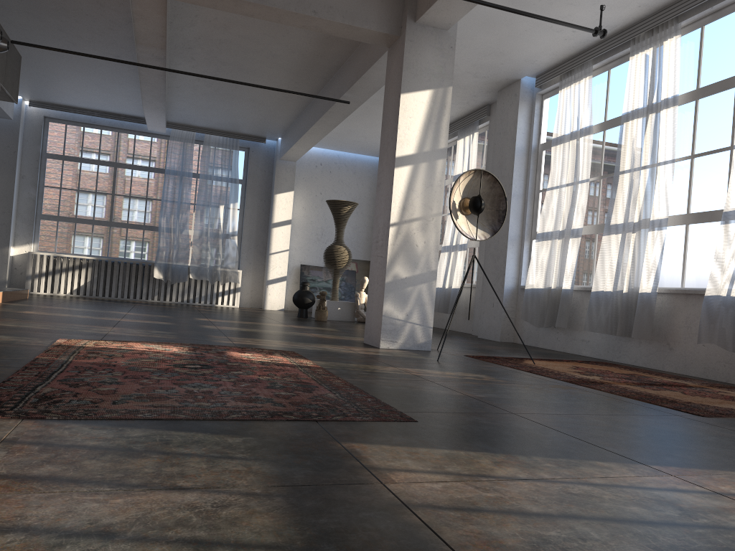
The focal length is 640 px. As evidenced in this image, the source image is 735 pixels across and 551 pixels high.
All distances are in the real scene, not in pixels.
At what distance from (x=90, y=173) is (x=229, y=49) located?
613 cm

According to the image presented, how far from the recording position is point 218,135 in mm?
14365

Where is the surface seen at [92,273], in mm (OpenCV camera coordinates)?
(-6422, -333, 13500)

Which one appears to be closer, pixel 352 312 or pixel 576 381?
pixel 576 381

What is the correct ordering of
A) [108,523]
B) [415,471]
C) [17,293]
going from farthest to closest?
[17,293] > [415,471] > [108,523]

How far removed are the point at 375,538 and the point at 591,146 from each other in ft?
25.1

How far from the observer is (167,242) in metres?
14.0

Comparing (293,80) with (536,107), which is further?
(293,80)

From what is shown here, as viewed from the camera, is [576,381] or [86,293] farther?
[86,293]

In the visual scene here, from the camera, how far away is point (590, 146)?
8.24 m

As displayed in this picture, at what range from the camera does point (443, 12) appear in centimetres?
645

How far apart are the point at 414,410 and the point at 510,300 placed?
6638 millimetres

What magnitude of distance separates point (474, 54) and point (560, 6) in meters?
1.77

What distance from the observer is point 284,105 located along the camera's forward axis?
39.3 ft

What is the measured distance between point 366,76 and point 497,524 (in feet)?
25.4

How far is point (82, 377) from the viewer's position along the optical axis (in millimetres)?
3302

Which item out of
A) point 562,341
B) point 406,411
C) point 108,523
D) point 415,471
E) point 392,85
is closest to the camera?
point 108,523

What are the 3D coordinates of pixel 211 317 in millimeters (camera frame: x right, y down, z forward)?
(-2816, 432, 9773)

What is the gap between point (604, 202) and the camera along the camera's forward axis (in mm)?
8033

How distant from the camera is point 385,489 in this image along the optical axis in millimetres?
1840

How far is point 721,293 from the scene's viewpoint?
5.87m

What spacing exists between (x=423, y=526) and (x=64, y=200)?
46.5 ft

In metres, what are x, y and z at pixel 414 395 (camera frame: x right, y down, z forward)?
(0.11, 0.61, 3.64)
